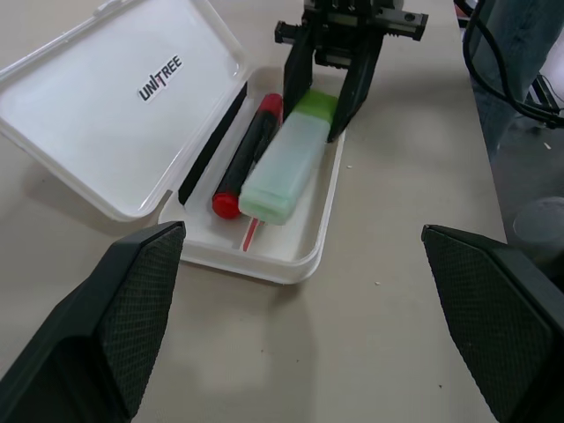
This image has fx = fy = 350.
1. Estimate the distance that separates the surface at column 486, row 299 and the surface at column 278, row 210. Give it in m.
0.102
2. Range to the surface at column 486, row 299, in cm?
7.2
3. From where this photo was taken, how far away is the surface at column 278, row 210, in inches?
6.4
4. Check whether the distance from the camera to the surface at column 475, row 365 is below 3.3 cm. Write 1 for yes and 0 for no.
0
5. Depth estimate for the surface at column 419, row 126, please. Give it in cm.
26.4
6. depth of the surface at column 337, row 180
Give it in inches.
8.4
